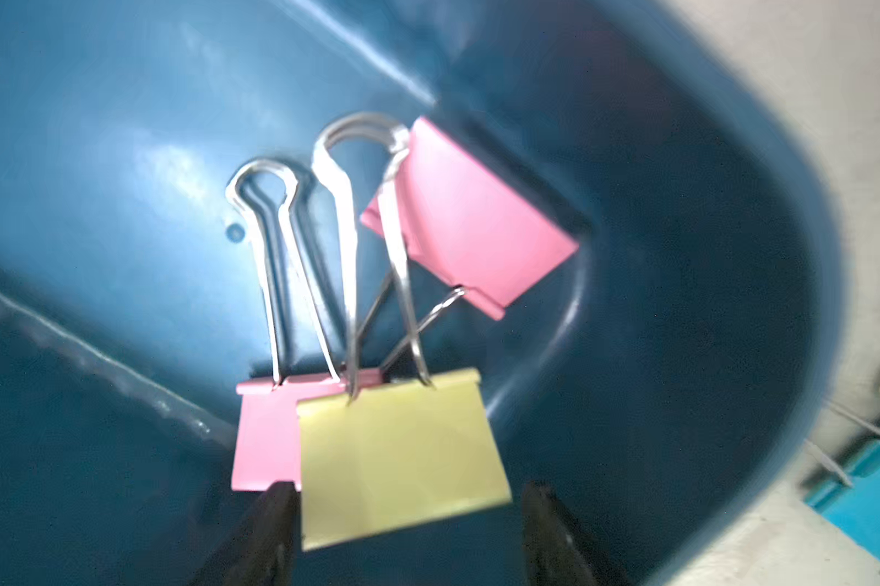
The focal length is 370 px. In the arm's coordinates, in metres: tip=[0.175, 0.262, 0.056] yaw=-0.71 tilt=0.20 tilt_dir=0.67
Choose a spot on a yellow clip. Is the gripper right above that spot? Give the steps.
Yellow clip: at (369, 465)
Where the gripper would land: (412, 508)
Offset right in the image: about -0.011 m
Offset up in the image: about 0.008 m
Image right, in the arm's axes = (cos(yaw), sin(yaw)) = (cos(-0.71), sin(-0.71)) = (0.758, -0.652)
Image up, in the arm's axes = (-sin(yaw), cos(yaw)) = (0.652, 0.758)
Move = offset right * image right + offset up * image up = -0.011 * (0.758, -0.652) + 0.008 * (0.652, 0.758) = (-0.003, 0.013) m
New position = tip + move = (0.175, 0.262) + (-0.003, 0.013) = (0.172, 0.275) m
Length of the move = sqrt((-0.003)^2 + 0.013^2) = 0.013 m
Lined up (within 0.02 m)? 0.013 < 0.02, so yes
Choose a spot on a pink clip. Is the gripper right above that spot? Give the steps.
Pink clip: at (479, 236)
Where the gripper would land: (412, 508)
Offset right in the image: about 0.022 m
Offset up in the image: about 0.061 m
Image right, in the arm's axes = (cos(yaw), sin(yaw)) = (cos(-0.71), sin(-0.71)) = (0.758, -0.652)
Image up, in the arm's axes = (-sin(yaw), cos(yaw)) = (0.652, 0.758)
Move = offset right * image right + offset up * image up = 0.022 * (0.758, -0.652) + 0.061 * (0.652, 0.758) = (0.056, 0.032) m
New position = tip + move = (0.175, 0.262) + (0.056, 0.032) = (0.231, 0.294) m
Length of the move = sqrt(0.056^2 + 0.032^2) = 0.064 m
Lined up (within 0.02 m)? 0.064 >= 0.02, so no
